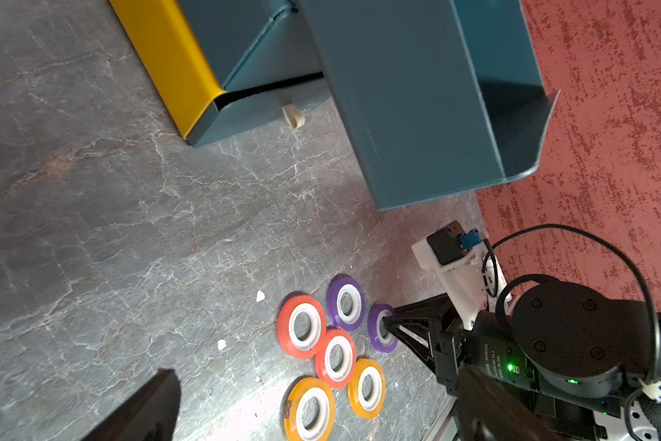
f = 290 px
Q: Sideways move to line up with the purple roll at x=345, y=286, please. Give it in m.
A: 0.031 meters to the right
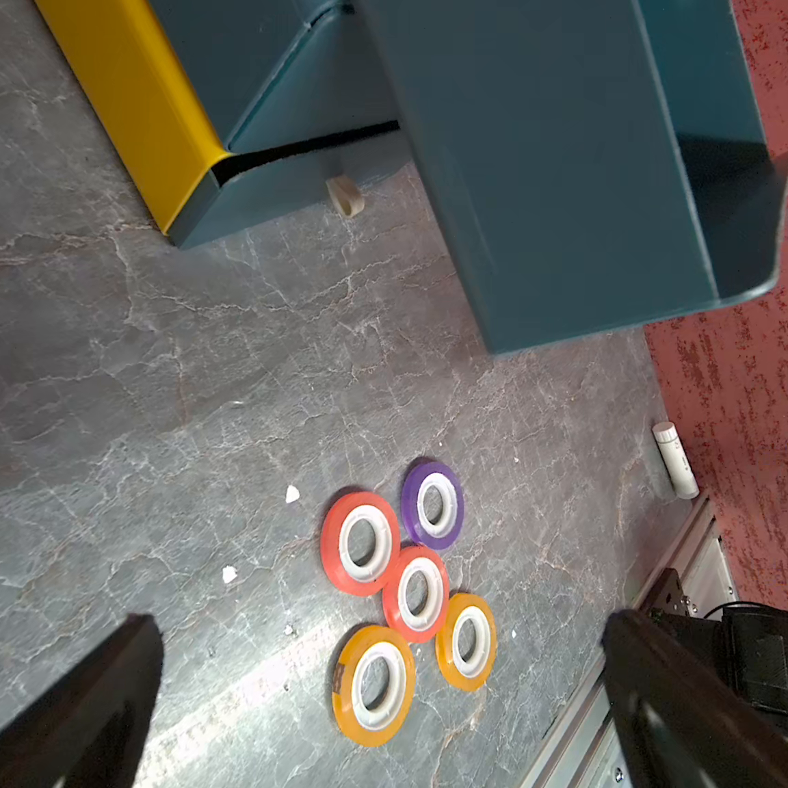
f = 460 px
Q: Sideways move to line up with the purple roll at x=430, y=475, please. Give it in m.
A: 0.033 meters to the right
